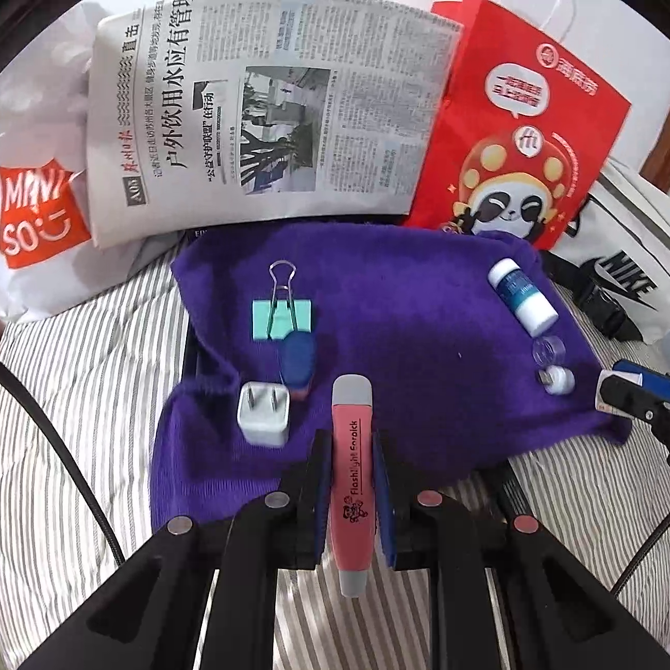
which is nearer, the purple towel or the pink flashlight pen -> pink flashlight pen
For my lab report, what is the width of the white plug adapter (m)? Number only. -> 0.028
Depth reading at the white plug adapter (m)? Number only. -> 0.161
